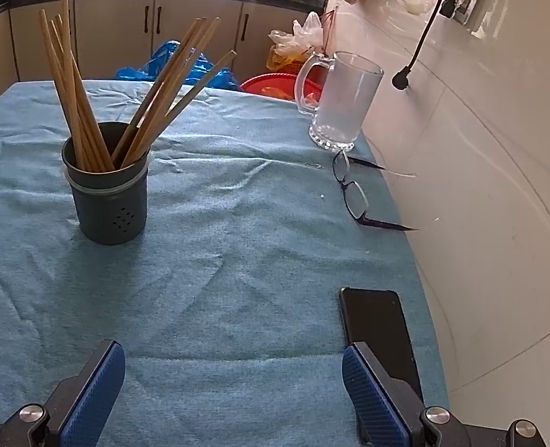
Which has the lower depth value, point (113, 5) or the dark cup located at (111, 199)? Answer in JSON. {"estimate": "dark cup located at (111, 199)"}
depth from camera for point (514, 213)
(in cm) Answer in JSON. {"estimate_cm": 39.0}
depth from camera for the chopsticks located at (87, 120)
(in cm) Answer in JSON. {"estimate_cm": 26.5}
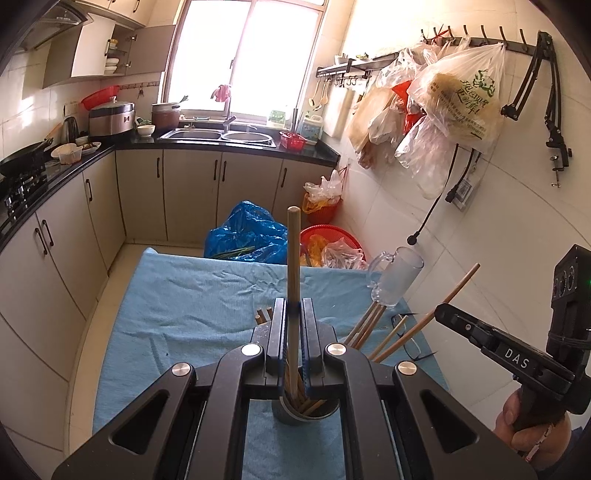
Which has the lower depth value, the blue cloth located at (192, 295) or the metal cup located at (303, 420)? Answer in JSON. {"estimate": "metal cup"}
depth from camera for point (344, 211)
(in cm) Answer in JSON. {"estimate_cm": 123.9}
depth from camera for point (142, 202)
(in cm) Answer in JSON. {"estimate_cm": 125.3}
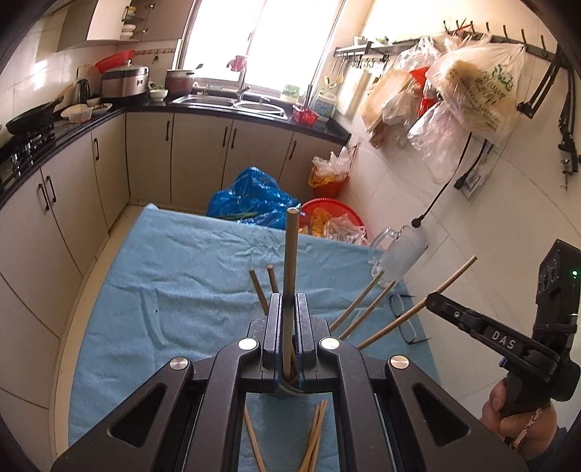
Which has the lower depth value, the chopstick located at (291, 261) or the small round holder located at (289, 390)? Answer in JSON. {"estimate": "chopstick"}
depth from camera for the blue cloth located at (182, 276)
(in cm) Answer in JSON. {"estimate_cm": 37.8}
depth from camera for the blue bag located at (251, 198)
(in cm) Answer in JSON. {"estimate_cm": 84.9}
